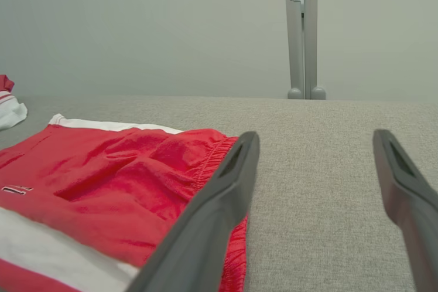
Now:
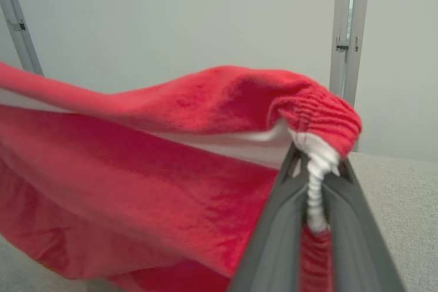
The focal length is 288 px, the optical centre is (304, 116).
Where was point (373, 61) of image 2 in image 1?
[331, 9]
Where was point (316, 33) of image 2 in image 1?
out of view
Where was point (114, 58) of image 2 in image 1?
[44, 36]
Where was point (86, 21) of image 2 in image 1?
out of view
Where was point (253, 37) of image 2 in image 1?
out of view
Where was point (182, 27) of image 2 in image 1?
out of view
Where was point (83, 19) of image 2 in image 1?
out of view
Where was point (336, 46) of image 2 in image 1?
out of view
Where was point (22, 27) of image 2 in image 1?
out of view
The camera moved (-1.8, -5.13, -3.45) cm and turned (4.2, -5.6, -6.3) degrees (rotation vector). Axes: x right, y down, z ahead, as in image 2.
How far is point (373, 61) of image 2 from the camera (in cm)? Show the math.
Match in image 1: (331, 9)
Lens distortion: small
With the camera's turn undone = (331, 9) rotated by (-4.2, 5.6, 6.3) degrees = (369, 36)
Disparity in y = 36 − 61 = -25 px
Pixels from centre = 36 − 116 = -80 px
Depth = (focal length × move down − pixels from centre × move ahead) / disparity = (288 × (-5.13) − (-80) × (-3.45)) / (-25) = (-1477.44 − 276) / (-25) = -1753.44 / (-25) = 70.1 cm
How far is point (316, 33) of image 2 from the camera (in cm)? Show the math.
Match in image 1: out of view, so can't triangulate
Depth ≈ 69.7 cm
